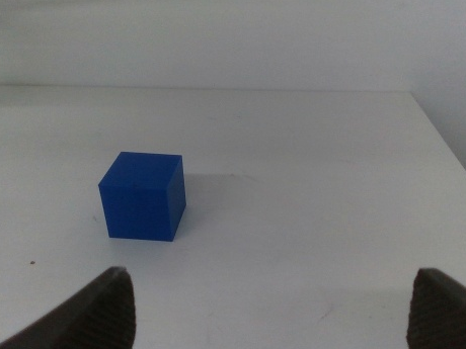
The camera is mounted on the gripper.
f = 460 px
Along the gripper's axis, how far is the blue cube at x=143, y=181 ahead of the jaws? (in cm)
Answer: 21.7 centimeters forward.
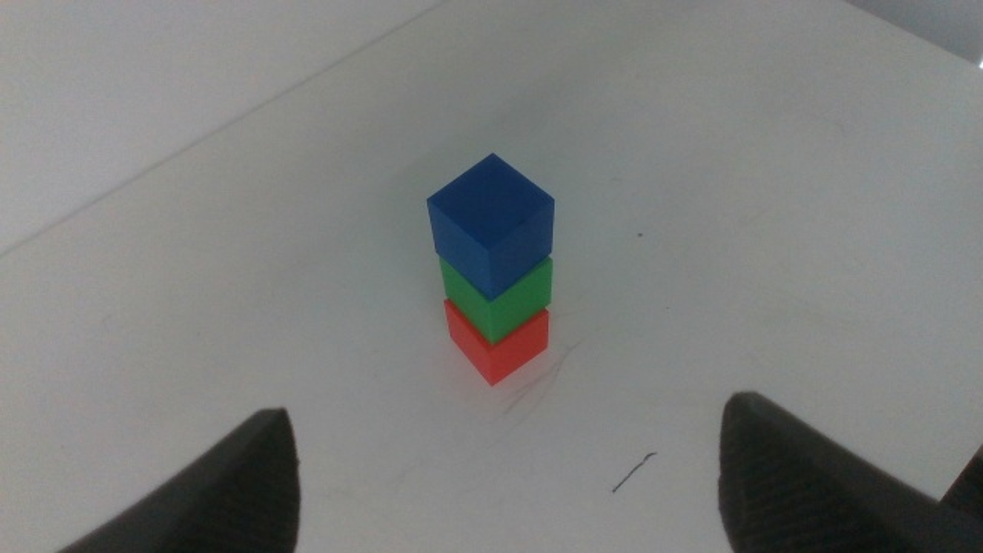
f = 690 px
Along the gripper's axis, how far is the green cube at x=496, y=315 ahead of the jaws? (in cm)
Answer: 27.1 centimeters forward.
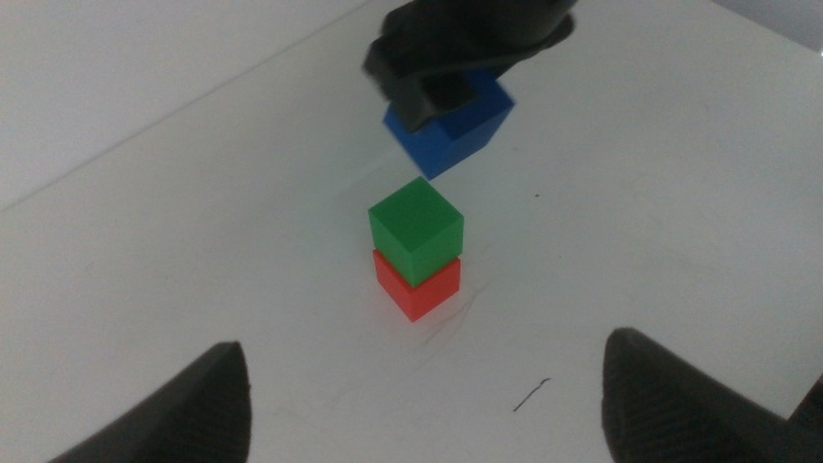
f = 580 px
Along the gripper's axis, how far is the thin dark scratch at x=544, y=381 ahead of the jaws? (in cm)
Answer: 27.4 centimeters forward.
